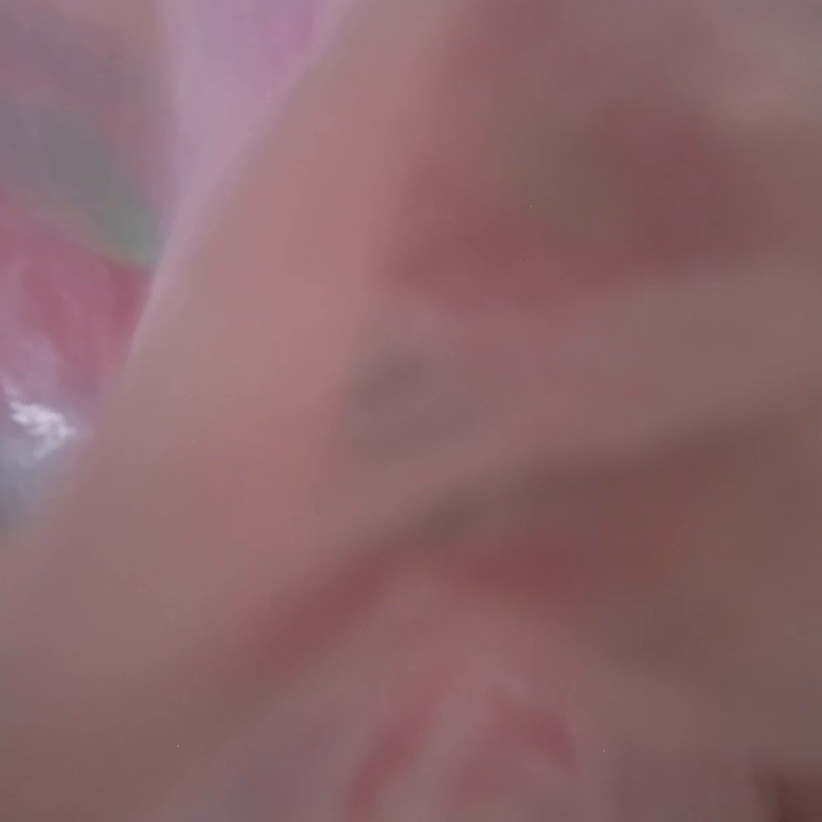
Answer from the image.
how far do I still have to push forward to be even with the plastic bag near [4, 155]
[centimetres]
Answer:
3.7
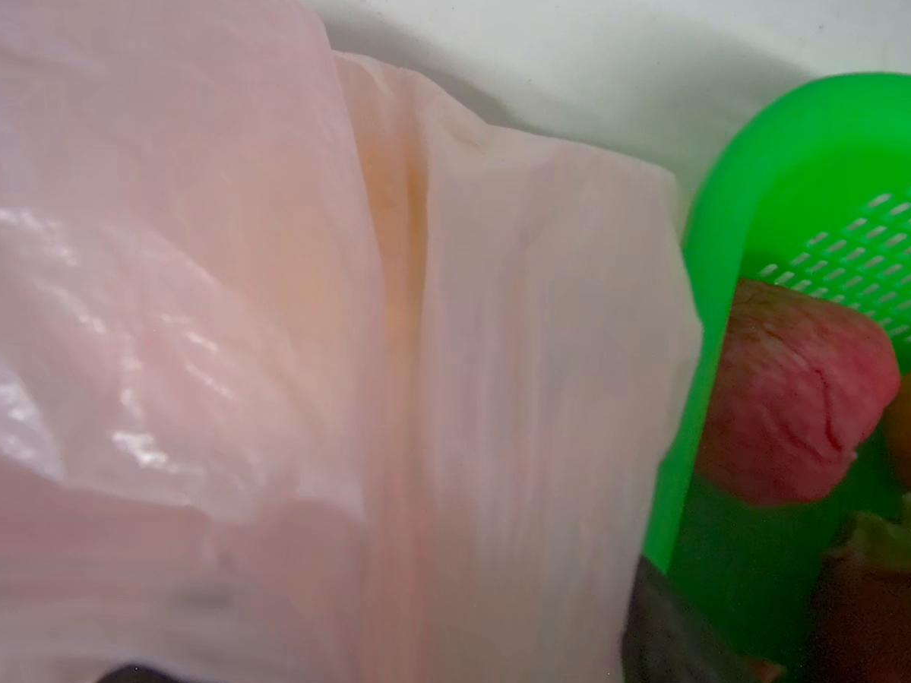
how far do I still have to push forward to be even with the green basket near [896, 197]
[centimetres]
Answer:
9.8
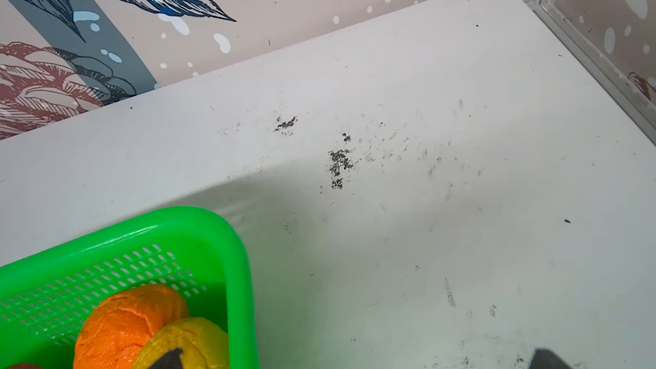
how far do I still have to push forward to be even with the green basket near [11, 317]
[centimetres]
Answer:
12.3
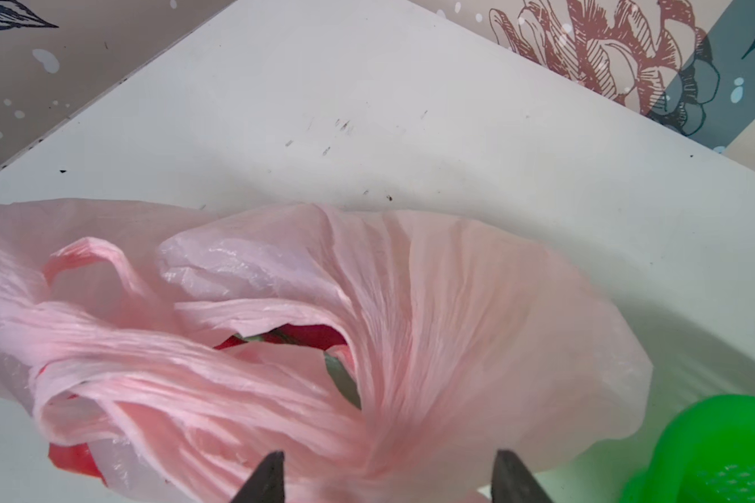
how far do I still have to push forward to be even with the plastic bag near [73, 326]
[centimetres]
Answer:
6.1
